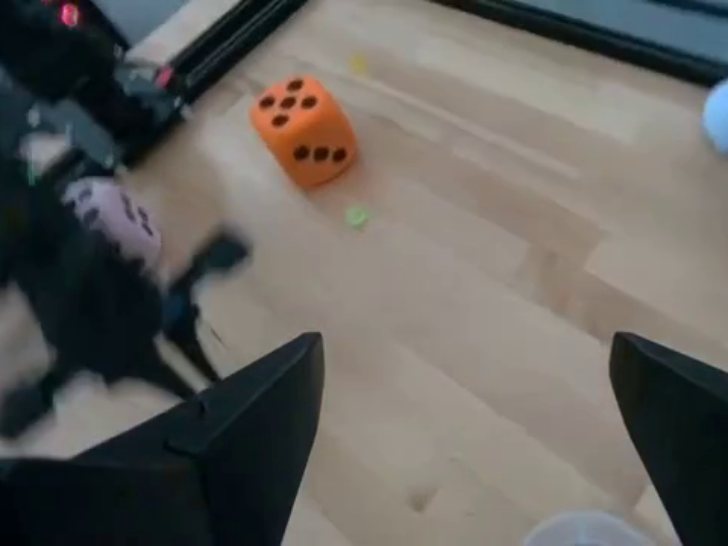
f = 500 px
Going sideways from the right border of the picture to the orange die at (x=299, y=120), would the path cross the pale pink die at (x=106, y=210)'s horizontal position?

no

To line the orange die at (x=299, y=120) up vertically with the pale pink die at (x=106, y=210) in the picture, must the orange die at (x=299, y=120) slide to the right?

no

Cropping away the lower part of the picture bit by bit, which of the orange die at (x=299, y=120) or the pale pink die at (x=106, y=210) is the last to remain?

the orange die

